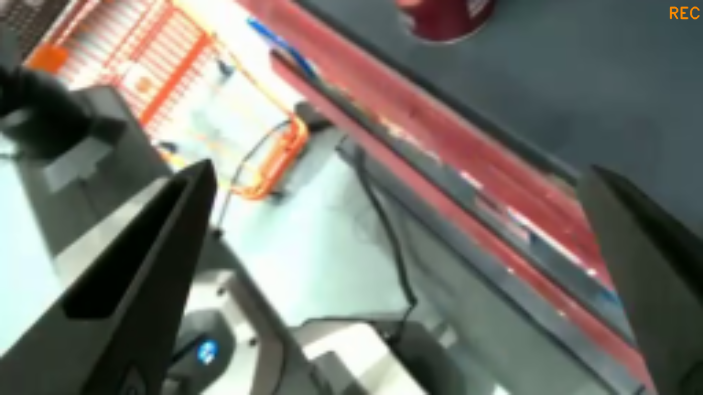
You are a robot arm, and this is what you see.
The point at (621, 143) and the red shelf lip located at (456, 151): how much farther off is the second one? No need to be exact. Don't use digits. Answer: sixty-one millimetres
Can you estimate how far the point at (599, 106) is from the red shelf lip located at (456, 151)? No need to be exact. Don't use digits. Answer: ninety millimetres
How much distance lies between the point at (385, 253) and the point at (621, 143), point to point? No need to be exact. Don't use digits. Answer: one thousand two hundred eighty-one millimetres
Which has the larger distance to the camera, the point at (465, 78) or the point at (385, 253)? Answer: the point at (385, 253)
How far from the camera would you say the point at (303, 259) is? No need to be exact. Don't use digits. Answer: one thousand six hundred eighty-nine millimetres
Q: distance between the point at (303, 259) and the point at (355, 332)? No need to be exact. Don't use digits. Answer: five hundred thirty-one millimetres
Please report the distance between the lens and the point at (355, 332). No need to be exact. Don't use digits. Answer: one thousand two hundred five millimetres
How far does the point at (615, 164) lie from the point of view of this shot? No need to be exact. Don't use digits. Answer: two hundred forty-nine millimetres
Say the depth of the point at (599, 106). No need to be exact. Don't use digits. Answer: two hundred sixty-two millimetres
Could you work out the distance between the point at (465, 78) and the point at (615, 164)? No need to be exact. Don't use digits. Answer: one hundred four millimetres
